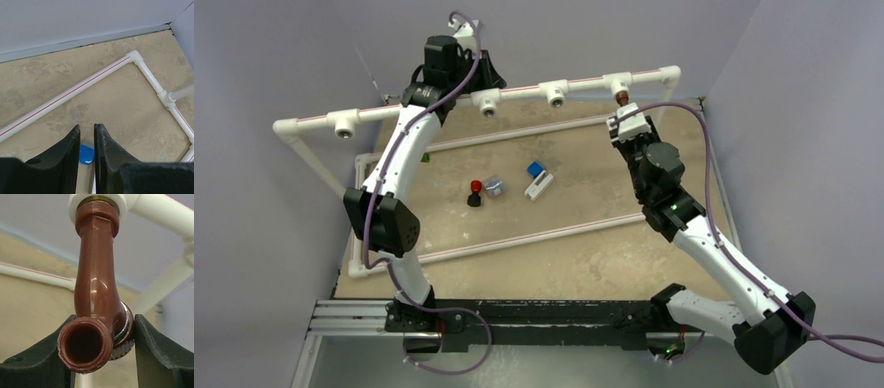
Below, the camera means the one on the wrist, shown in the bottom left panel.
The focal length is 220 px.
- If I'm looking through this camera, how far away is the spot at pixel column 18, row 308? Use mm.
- Approx. 486 mm.
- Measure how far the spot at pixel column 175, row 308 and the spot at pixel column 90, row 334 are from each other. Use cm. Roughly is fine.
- Approx. 68 cm.
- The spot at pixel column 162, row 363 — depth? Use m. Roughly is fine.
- Approx. 0.07 m.
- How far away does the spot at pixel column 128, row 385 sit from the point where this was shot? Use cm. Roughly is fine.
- Approx. 50 cm.
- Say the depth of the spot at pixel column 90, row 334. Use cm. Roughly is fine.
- Approx. 9 cm.
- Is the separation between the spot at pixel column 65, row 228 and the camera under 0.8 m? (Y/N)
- Y.
